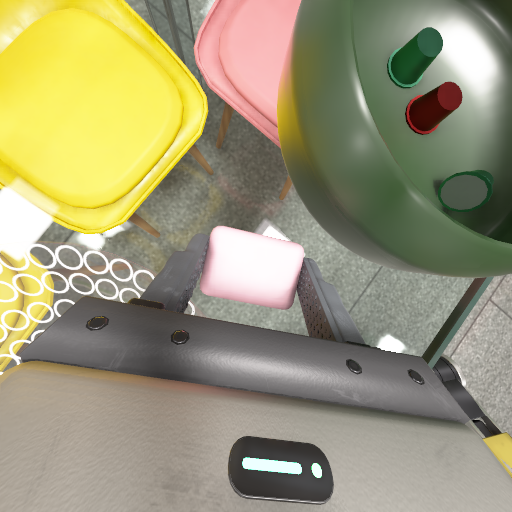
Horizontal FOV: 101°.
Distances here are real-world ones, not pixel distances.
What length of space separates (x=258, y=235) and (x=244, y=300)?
4.4cm

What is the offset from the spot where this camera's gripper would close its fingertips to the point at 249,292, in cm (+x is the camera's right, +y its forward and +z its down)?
(-0.3, -1.5, 2.2)

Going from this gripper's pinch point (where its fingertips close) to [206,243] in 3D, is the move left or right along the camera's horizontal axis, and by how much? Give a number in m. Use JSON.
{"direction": "left", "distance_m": 0.030}

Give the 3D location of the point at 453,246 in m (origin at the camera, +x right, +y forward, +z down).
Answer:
(0.111, 0.118, -0.005)

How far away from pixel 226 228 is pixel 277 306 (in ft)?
0.204

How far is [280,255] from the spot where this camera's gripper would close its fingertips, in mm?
22

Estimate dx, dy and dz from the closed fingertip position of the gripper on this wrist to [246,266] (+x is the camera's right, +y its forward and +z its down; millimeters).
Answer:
(-5, -16, 5)

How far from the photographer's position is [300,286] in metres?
0.142

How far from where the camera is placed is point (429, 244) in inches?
4.83

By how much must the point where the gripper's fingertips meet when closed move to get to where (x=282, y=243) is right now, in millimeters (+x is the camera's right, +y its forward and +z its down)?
(19, -12, -10)

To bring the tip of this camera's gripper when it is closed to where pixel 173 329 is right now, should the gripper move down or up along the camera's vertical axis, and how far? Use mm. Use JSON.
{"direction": "down", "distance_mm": 18}

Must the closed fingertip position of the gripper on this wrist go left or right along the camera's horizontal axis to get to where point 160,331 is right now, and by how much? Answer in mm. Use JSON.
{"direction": "left", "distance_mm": 24}

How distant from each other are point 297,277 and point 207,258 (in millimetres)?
61

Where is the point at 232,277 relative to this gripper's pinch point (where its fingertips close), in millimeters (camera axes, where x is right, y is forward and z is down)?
(-14, -16, 12)

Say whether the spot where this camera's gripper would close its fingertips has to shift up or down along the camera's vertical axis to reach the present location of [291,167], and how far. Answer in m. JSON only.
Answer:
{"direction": "up", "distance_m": 0.071}

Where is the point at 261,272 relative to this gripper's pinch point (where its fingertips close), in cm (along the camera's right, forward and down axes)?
(0.5, -1.4, 0.9)

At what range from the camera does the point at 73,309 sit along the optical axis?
55 millimetres

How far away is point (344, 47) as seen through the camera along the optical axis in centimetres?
10.1

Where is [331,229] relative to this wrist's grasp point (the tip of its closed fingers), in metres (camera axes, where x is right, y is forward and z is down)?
(0.062, 0.016, -0.023)

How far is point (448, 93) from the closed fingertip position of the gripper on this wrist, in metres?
0.235
